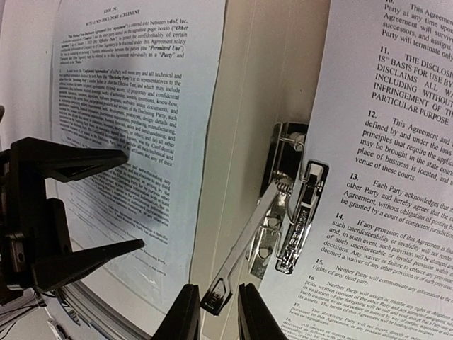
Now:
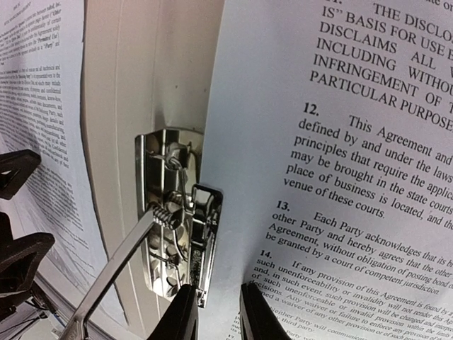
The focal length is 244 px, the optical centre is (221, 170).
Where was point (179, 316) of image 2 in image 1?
on the gripper
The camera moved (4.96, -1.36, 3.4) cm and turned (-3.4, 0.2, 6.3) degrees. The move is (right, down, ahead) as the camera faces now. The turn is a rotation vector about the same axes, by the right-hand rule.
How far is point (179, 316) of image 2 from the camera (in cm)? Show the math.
In image 1: it moves with the camera, so can't triangulate
Depth by eye: about 6.8 cm
